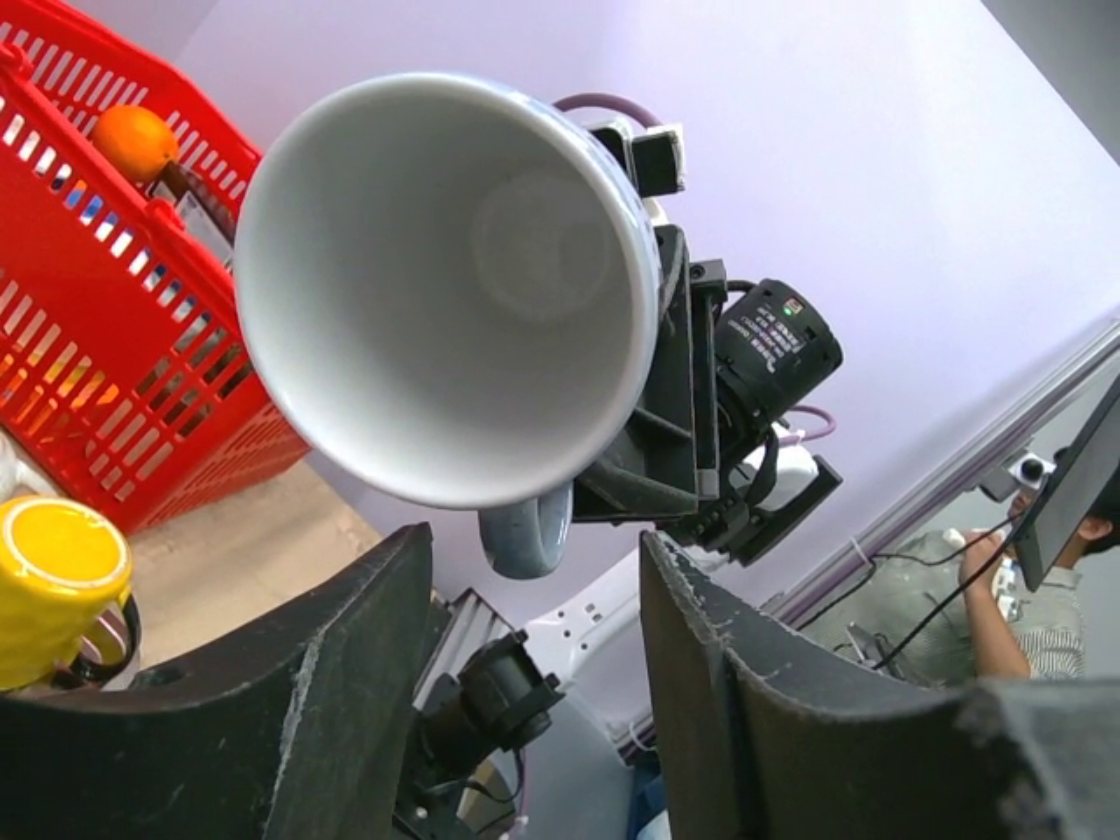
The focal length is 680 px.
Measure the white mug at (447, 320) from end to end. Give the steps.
Real size ~ 6.7 cm
Edge pixels: (447, 74), (447, 508)
Size in the image = 508 - 74 = 434 px
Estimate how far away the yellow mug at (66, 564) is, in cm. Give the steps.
Real size ~ 10.5 cm
Edge pixels: (66, 501), (66, 665)
Size in the image = 665 - 501 = 164 px
Distance = focal length * real size / size in the image = 680 * 10.5 / 164 = 43.5 cm
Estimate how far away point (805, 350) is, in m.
0.307
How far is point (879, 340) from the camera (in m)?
0.798
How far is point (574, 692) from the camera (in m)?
0.926
